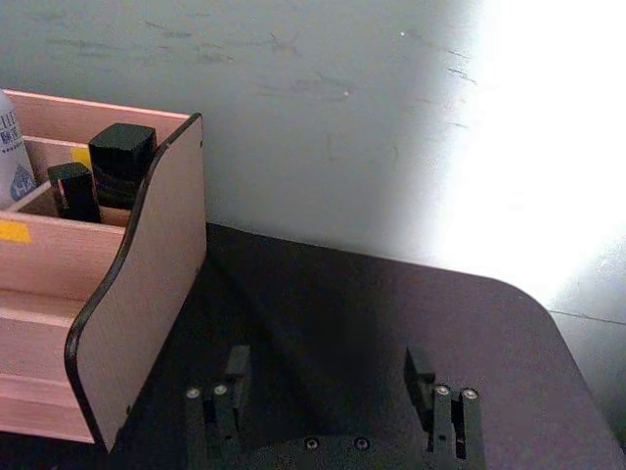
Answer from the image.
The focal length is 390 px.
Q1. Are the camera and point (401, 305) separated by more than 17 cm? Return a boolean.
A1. True

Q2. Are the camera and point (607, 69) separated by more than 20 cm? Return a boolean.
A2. True

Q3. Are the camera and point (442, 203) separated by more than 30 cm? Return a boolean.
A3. True

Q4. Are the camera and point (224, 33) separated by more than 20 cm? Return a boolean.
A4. True

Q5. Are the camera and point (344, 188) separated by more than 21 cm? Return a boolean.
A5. True

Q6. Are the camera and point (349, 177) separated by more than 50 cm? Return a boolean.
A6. False

